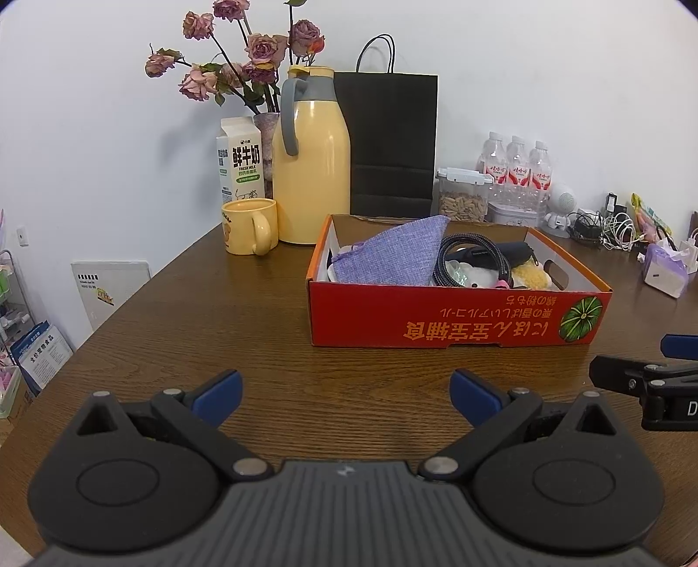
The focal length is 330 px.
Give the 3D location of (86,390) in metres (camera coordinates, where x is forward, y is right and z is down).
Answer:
(0.232, -0.255, 0.097)

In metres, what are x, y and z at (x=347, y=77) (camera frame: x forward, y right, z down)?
(0.561, 0.001, -0.435)

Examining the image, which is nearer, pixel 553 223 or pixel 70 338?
pixel 553 223

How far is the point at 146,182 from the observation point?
0.778 metres

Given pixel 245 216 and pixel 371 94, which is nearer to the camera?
pixel 245 216

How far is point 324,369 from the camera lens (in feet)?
0.941

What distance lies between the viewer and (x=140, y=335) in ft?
1.048

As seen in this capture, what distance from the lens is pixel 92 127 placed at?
2.271 feet

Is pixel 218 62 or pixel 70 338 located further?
pixel 70 338

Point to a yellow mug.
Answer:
(248, 227)

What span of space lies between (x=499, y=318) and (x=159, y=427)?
0.954 feet

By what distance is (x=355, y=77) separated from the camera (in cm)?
55.9

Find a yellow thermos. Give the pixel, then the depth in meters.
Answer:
(312, 174), 0.508 meters

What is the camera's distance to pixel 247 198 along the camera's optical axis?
2.019 feet

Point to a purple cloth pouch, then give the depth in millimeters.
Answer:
[392,259], 315 millimeters

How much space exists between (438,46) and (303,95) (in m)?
0.394

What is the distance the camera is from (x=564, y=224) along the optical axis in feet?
2.293

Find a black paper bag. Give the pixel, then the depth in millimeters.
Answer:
[392, 139], 603 millimeters

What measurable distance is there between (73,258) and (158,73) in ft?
2.786

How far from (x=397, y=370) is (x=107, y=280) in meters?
1.114

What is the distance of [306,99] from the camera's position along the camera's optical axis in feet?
1.531
